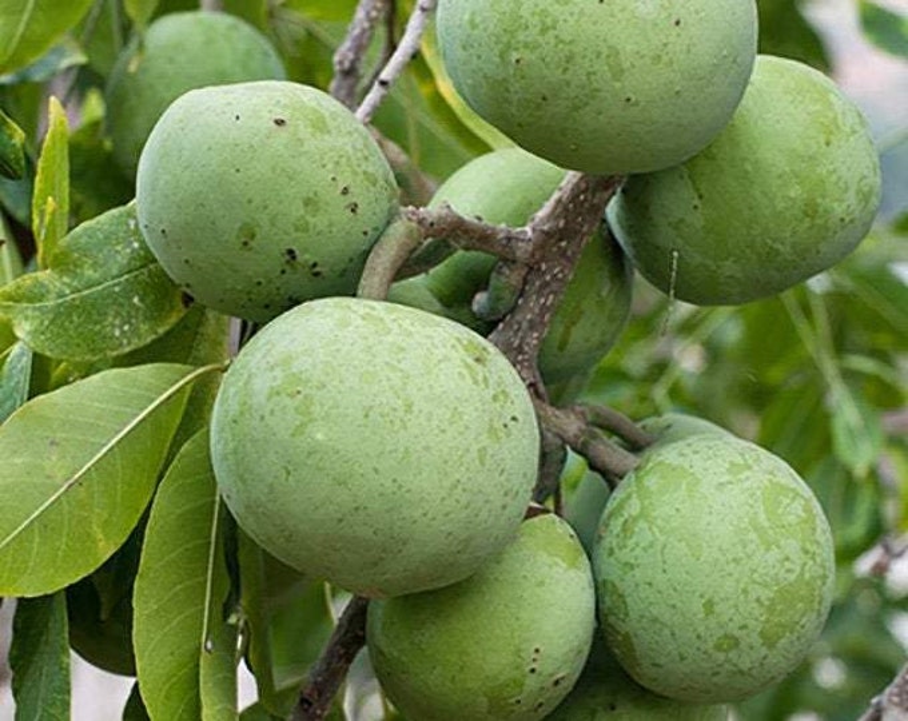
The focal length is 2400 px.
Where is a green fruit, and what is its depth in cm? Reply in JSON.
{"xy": [374, 445], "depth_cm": 53.4}
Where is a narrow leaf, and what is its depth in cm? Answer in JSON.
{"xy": [186, 598], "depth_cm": 61.6}
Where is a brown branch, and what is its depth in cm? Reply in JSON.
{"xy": [553, 266], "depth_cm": 62.3}
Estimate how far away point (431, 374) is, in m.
0.542
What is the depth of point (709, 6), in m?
0.569
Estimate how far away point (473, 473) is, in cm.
54.3
